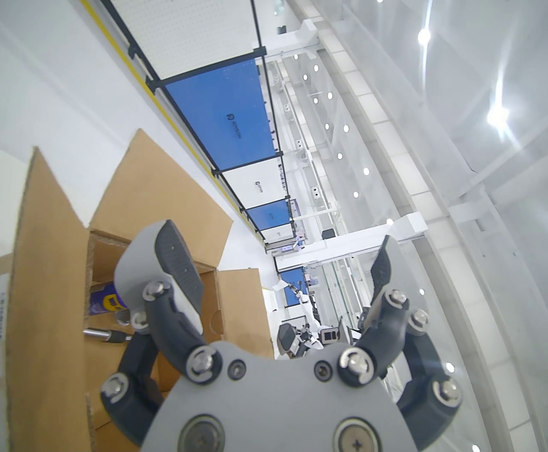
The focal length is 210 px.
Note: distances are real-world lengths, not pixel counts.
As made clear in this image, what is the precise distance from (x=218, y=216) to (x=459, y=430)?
787.8 cm

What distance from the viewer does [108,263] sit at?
0.271 metres

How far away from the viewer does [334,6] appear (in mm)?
5279

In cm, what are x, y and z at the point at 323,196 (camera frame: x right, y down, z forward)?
(164.7, -97.9, 677.2)

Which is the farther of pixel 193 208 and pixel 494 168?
pixel 494 168

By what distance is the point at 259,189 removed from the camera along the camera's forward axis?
12.604 ft

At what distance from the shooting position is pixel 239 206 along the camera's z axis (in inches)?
169.15

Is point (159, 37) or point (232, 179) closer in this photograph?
point (159, 37)

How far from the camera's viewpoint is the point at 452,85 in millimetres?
3413

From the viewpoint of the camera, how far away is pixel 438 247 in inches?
172.50

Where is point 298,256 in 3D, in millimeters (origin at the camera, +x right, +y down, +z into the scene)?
(748, 918, 6158)

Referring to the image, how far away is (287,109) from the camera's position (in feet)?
22.512

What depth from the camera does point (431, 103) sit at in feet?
12.984

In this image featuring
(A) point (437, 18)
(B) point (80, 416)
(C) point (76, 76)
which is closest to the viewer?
(B) point (80, 416)

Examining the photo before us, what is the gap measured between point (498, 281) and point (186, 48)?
20.549 feet

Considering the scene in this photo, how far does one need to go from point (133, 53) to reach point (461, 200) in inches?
231.85

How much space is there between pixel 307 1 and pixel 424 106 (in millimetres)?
5110

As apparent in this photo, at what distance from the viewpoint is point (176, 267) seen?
0.299 feet

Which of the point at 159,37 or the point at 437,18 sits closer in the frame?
the point at 159,37

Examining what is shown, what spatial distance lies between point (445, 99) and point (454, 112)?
327 millimetres

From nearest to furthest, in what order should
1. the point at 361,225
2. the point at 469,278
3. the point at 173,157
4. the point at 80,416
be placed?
1. the point at 80,416
2. the point at 173,157
3. the point at 469,278
4. the point at 361,225

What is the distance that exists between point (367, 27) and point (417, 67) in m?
1.948

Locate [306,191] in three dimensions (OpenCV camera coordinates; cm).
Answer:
(108.0, -114.9, 669.9)
